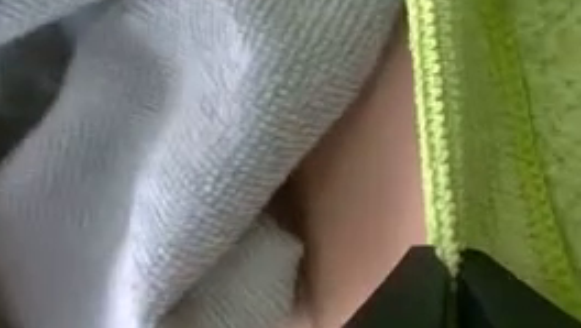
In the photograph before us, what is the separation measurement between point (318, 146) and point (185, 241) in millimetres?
35

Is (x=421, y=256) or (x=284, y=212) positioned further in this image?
(x=284, y=212)

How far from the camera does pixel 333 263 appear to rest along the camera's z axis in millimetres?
155

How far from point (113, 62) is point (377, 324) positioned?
0.105m

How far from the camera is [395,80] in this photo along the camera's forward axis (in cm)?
13.8

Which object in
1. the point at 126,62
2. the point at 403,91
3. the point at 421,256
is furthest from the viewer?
the point at 126,62

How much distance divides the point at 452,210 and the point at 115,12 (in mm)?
92

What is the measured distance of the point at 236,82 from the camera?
0.135m

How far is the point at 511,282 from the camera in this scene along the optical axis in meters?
0.089

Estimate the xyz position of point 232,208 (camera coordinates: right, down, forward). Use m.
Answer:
(-0.011, 0.009, 0.141)

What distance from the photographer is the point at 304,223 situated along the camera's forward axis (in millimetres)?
162

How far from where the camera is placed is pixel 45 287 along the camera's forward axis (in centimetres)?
18.8

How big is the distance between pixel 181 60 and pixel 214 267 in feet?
0.143

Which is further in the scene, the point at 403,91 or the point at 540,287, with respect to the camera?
the point at 403,91

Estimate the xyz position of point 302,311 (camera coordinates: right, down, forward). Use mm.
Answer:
(3, 34, 165)

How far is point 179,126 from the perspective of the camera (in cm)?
15.0

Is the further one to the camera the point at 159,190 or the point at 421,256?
the point at 159,190

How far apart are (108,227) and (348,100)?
6.8 cm

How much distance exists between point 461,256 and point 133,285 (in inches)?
3.10

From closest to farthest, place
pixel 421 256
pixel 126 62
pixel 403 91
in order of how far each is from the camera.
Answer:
1. pixel 421 256
2. pixel 403 91
3. pixel 126 62

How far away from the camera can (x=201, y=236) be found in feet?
0.469

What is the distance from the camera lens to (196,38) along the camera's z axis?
0.144 metres

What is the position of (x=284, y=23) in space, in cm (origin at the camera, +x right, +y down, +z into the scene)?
(-0.1, -2.5, 12.8)
